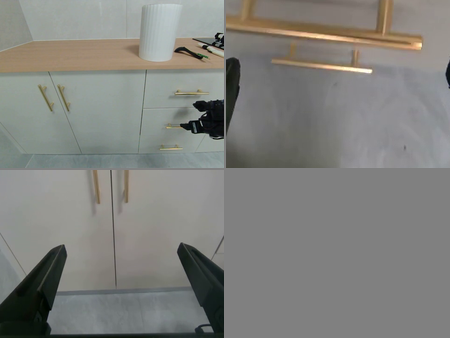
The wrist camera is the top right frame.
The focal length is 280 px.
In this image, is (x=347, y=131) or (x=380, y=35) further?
(x=347, y=131)

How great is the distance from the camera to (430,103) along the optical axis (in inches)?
23.31

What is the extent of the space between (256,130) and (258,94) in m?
0.075

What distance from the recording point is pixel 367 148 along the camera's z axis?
23.25 inches

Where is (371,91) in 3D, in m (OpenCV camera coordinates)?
(0.070, 0.015, 0.590)

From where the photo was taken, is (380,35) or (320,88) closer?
(380,35)

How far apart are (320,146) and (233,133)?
188 mm

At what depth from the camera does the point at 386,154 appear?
59.1cm

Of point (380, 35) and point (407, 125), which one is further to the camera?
point (407, 125)

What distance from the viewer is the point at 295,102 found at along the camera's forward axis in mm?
586

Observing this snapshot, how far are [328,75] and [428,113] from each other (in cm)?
22.5

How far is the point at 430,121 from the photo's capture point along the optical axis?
59.3 cm

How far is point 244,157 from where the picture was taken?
58.1 cm

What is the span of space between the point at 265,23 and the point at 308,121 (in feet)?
1.349

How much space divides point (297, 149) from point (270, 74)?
170 mm

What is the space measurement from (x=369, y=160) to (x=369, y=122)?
8.0 centimetres

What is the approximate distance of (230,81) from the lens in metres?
0.109

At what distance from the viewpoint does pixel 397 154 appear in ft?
1.943

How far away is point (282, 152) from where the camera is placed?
23.05 inches

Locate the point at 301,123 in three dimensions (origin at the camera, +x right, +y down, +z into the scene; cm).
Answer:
(-7.7, 8.3, 58.6)

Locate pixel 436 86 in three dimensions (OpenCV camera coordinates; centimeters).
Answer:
(20.5, 0.4, 59.2)
